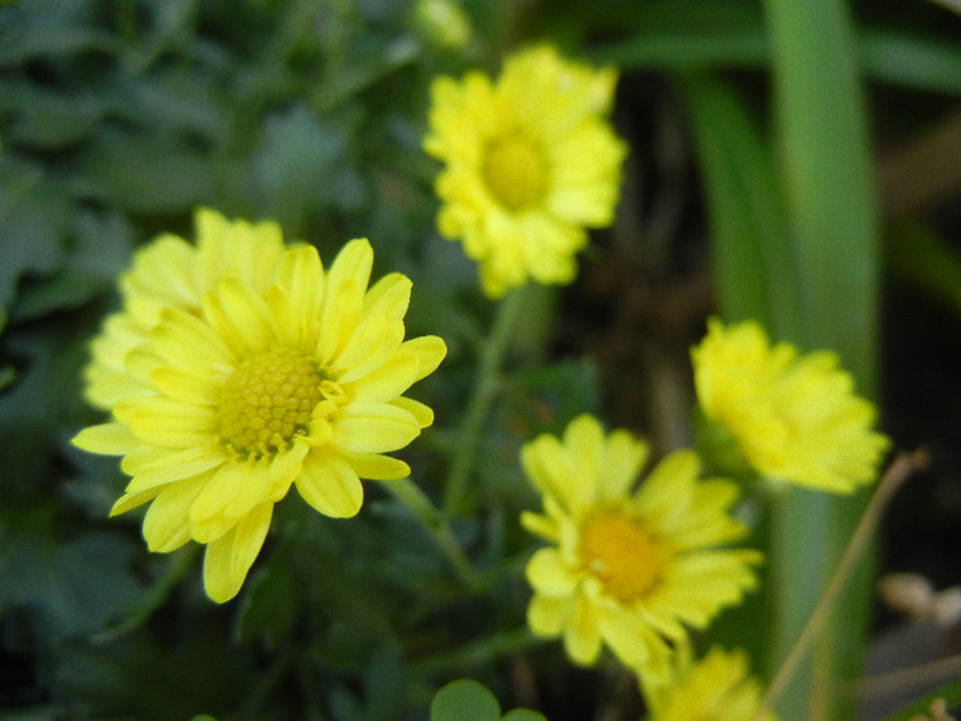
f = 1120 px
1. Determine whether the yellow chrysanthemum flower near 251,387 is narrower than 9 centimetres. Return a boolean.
true
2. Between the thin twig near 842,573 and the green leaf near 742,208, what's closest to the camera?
the thin twig
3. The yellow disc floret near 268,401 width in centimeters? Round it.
1 centimetre
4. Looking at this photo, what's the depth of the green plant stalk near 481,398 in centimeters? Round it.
16 centimetres
